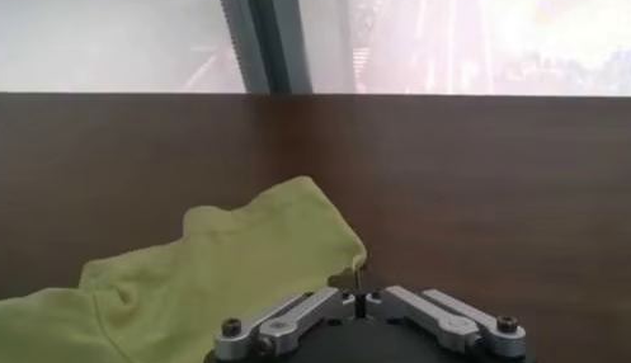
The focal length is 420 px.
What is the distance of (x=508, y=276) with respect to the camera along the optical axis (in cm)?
21.3

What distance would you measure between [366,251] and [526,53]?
408mm

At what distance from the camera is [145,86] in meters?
0.668

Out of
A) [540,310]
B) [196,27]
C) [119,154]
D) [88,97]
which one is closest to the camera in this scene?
[540,310]

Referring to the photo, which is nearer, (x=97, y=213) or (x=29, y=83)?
(x=97, y=213)

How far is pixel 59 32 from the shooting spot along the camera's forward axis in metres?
0.644

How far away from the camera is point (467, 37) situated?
514mm

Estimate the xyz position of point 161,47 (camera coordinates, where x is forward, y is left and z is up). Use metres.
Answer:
(0.623, 0.225, 0.196)

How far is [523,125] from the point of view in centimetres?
31.1

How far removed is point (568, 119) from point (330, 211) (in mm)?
200

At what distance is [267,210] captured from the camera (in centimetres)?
27.3

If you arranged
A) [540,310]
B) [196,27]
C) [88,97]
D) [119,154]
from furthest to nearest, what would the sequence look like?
[196,27], [88,97], [119,154], [540,310]

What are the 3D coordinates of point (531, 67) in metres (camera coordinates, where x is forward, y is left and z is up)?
(0.515, -0.274, 0.144)

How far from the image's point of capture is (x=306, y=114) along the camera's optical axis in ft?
1.199

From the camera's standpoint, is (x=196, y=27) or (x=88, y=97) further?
(x=196, y=27)

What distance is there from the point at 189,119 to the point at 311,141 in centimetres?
12.9

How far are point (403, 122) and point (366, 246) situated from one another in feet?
0.438

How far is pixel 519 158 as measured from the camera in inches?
11.10

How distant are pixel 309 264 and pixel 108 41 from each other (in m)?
0.554

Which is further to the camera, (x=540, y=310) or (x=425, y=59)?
(x=425, y=59)

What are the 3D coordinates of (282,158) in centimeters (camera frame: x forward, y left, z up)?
(32.2, 2.5, 1.8)

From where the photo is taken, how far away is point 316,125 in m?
0.352

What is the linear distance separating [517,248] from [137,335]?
207 millimetres
